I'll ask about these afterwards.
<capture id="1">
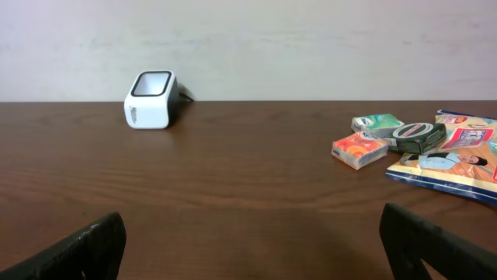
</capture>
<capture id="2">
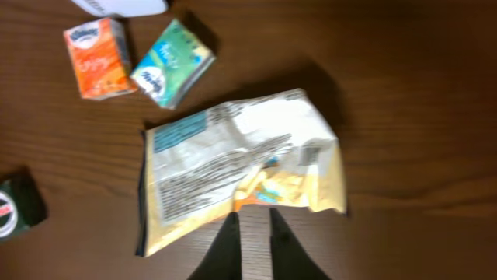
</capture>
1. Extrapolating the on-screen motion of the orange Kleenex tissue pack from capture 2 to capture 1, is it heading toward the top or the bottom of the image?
the bottom
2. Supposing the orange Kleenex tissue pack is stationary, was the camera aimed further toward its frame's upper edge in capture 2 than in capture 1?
no
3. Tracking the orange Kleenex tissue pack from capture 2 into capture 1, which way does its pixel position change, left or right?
right
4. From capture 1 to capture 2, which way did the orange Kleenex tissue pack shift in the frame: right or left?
left
